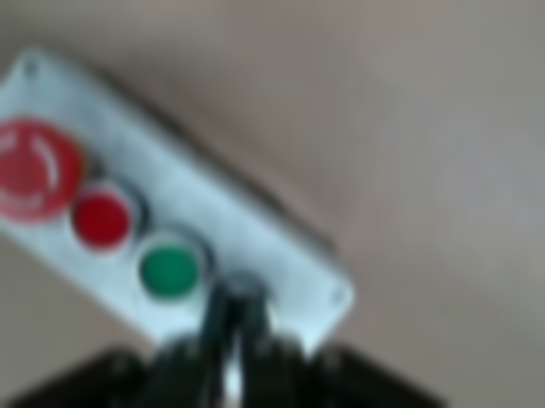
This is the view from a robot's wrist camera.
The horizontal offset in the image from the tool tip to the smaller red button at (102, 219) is 52 millimeters to the left.
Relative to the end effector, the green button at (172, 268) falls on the left.
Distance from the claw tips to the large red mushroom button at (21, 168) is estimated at 95 millimeters.
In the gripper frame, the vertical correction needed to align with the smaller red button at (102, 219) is 34 millimeters up.
